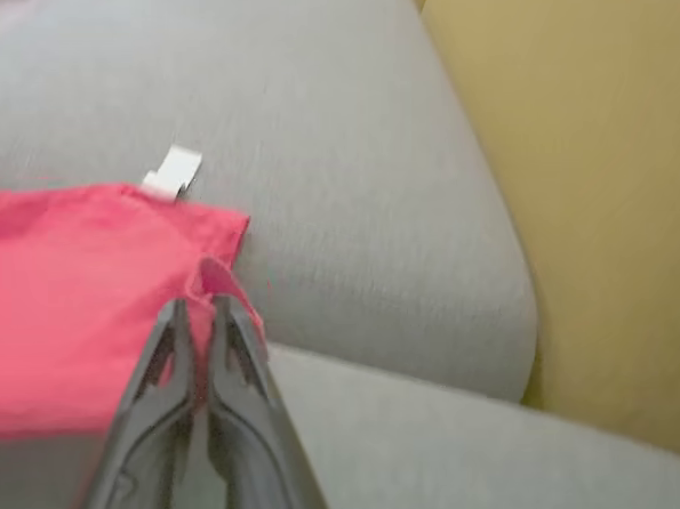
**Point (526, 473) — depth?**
27.6 centimeters

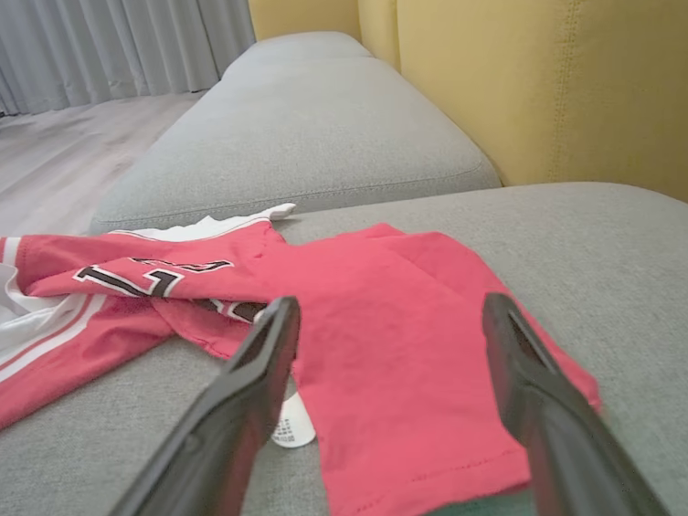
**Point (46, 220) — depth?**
152.9 centimeters

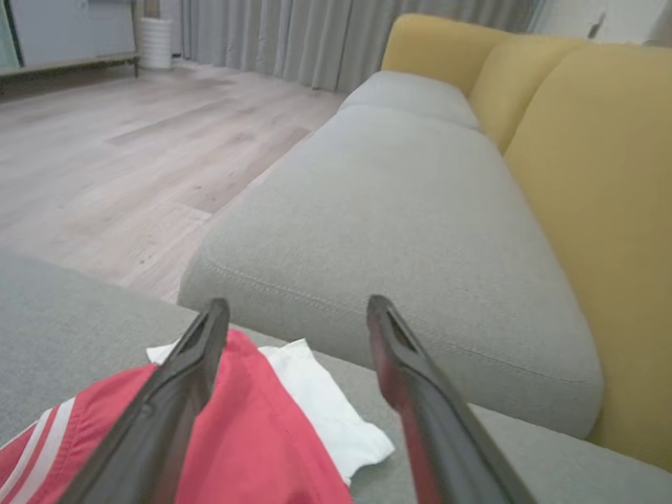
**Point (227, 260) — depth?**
43.4 centimeters

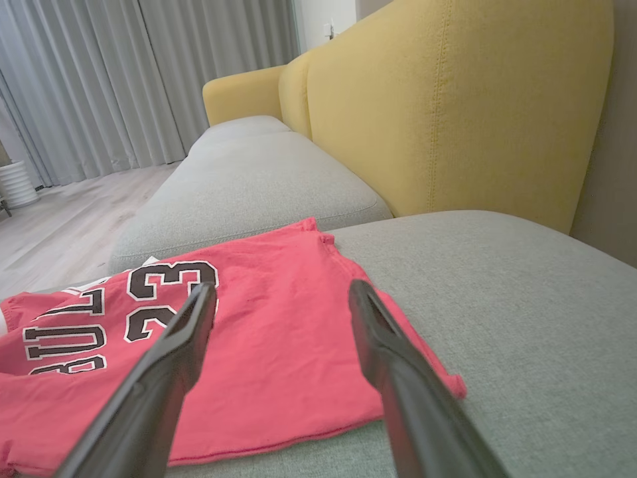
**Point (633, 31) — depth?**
52.8 centimeters

